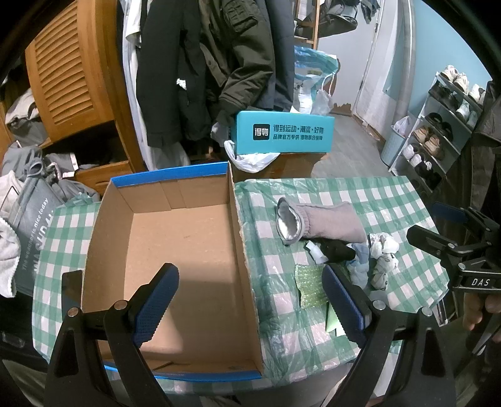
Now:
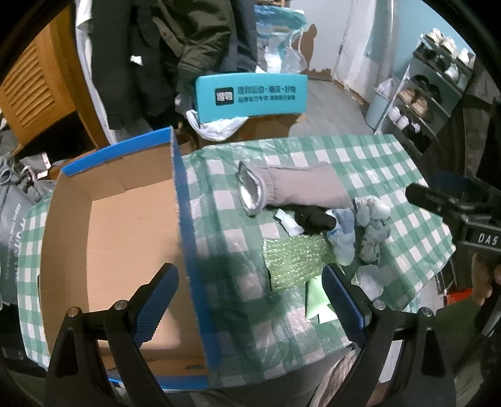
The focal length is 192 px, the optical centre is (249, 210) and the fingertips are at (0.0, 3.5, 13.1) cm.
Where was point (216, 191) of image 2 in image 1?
[258, 221]
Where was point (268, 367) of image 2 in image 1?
[293, 371]
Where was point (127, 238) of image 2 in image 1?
[171, 253]
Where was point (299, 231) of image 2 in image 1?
[324, 260]
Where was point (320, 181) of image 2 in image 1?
[343, 219]
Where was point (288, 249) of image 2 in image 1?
[315, 274]
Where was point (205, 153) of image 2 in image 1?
[247, 186]
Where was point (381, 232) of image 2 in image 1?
[390, 264]
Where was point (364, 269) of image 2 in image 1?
[374, 293]
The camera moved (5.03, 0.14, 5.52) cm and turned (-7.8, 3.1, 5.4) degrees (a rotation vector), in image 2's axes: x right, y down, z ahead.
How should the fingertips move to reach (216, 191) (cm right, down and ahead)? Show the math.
In image 1: (258, 221)
Lens distortion: small
Without the rotation = (258, 221) rotated by (7.8, -3.1, -5.4) degrees = (247, 194)
Shift in x = 247 - 216 = 31 px
Pixels from centre = 247 - 249 = -2 px
Depth = (focal length · move right - pixels from centre · move ahead) / shift = (192 · 5.03 - (-2) · 5.52) / 31 = (965.76 - (-11.04)) / 31 = 976.8 / 31 = 31.5 cm
Right of the camera ≈ -5.5 cm
Down from the camera ≈ -3.3 cm
From the fingertips = (right, down, depth) - fingertips = (-5.5, -3.3, 31.5) - (0.0, 3.5, 13.1) = (-5.5, -6.8, 18.4) cm
Is that point where the fingertips would close? no
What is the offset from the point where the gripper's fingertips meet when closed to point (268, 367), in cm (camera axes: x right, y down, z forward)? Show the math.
In image 1: (293, 371)
Lens distortion: too large to triangulate
Depth by eye ≈ 18.7 cm
Right of the camera ≈ 2.5 cm
Down from the camera ≈ 20.3 cm
From the fingertips = (right, down, depth) - fingertips = (2.5, 20.3, 18.7) - (0.0, 3.5, 13.1) = (2.5, 16.8, 5.6) cm
Is that point where the fingertips would close? no
